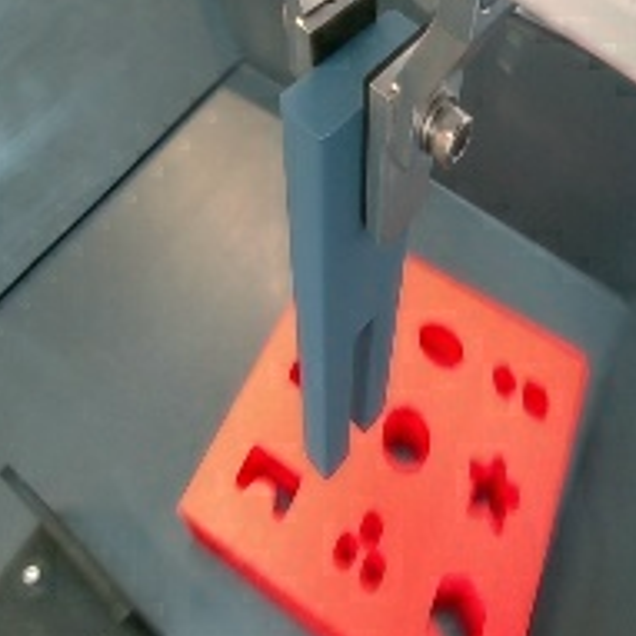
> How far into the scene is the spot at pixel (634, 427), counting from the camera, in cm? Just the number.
40.0
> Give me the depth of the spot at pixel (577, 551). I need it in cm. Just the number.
37.6
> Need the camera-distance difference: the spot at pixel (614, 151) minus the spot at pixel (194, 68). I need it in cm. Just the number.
-17.4
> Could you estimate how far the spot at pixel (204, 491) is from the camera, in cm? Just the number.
37.1
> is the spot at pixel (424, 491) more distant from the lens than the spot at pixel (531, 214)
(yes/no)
no
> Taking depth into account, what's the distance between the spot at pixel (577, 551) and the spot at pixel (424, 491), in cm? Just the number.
12.1
